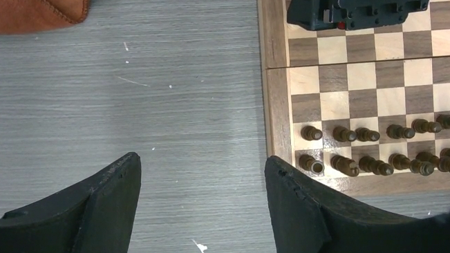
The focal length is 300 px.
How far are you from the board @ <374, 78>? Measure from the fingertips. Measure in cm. roughly 25.4 centimetres
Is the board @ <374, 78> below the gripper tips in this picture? no
